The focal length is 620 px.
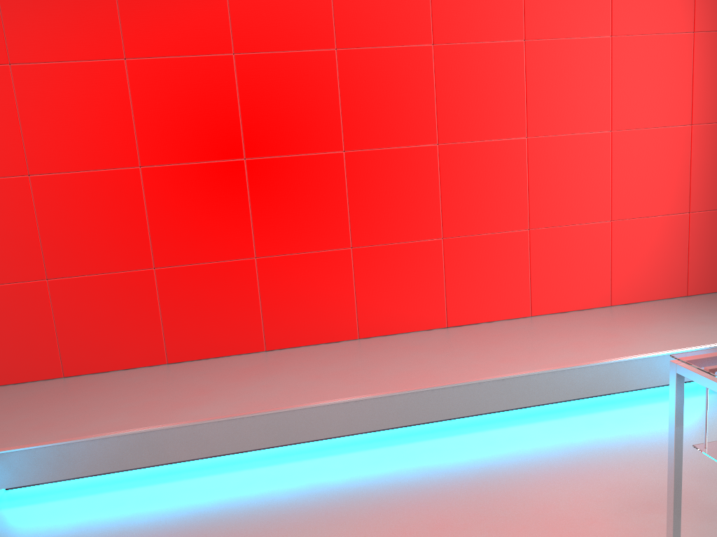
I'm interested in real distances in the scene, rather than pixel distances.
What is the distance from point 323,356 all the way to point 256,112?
1.26 m

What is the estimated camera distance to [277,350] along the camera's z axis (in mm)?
3262

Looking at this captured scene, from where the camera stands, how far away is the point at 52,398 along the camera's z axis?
9.22ft

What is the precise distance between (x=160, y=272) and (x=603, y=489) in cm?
220

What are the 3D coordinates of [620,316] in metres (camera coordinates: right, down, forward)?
(1.43, 0.26, 3.41)

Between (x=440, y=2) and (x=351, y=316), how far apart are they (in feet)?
5.49

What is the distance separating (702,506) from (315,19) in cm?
261

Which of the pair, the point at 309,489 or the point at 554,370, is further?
the point at 554,370

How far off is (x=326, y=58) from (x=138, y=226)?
4.06 feet

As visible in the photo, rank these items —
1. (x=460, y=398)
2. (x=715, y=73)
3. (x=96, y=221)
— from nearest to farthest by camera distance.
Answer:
(x=460, y=398) → (x=96, y=221) → (x=715, y=73)

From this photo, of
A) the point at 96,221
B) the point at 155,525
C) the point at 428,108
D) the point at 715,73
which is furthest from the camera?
the point at 715,73

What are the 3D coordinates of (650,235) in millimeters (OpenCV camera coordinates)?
(1682, -188, 3581)

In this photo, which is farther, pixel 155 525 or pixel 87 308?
pixel 87 308

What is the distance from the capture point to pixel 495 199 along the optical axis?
3362mm

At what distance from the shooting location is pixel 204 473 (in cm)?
254

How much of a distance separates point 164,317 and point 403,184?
55.2 inches

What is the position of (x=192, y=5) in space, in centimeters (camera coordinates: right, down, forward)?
(-78, -124, 291)

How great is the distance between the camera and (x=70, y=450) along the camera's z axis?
2360 mm

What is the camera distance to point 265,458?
263 centimetres

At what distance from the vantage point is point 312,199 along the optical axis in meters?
3.17

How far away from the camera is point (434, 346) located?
3.14 m

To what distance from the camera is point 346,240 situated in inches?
128

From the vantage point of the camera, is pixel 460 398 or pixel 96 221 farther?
pixel 96 221
